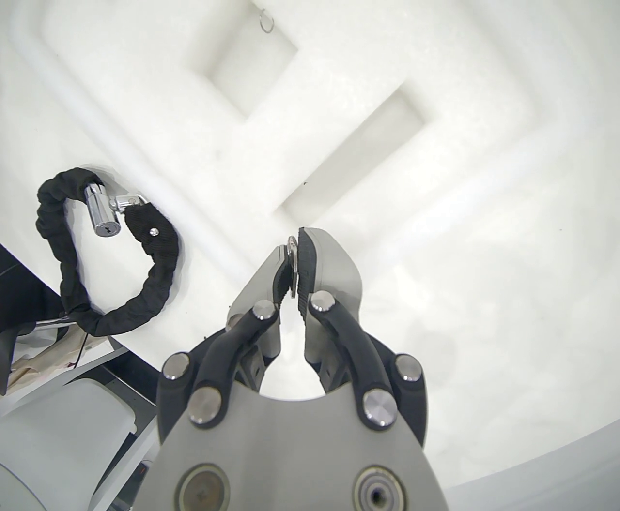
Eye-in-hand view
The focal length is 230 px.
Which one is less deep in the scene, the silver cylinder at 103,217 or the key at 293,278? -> The key.
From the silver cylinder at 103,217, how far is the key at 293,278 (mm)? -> 174 mm.
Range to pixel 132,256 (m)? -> 0.254 m.
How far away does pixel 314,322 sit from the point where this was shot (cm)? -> 8.5 cm.
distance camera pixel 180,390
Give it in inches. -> 2.6 in.
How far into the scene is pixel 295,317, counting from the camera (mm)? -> 230 mm.
